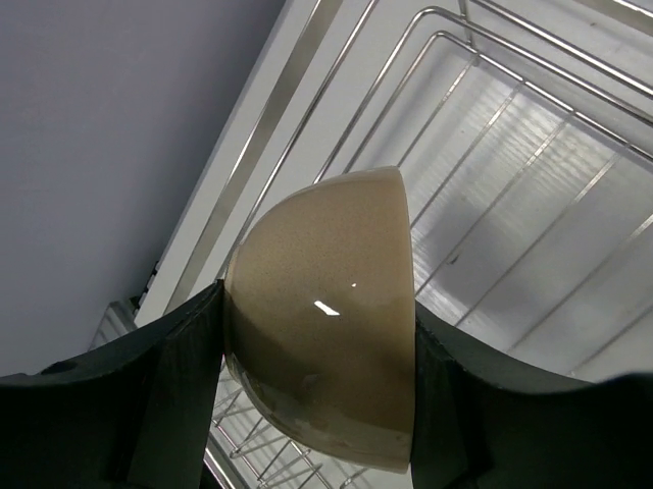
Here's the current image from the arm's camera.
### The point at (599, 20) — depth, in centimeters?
21.0 cm

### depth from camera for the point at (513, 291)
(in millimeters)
247 mm

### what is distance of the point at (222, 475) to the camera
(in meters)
0.411 m

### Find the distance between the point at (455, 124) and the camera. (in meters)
0.254 m

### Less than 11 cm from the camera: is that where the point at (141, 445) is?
yes

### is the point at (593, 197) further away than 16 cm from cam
yes

